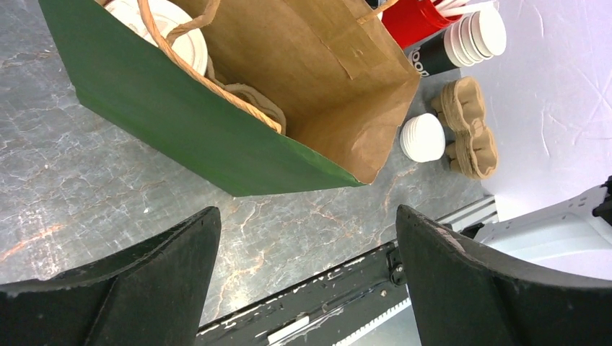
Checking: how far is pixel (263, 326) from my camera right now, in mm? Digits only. 441
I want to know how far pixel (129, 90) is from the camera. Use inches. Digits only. 8.9
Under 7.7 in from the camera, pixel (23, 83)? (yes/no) No
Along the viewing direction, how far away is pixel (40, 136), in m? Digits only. 0.324
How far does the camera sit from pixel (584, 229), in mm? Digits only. 352
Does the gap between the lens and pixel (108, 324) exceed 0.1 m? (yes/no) No
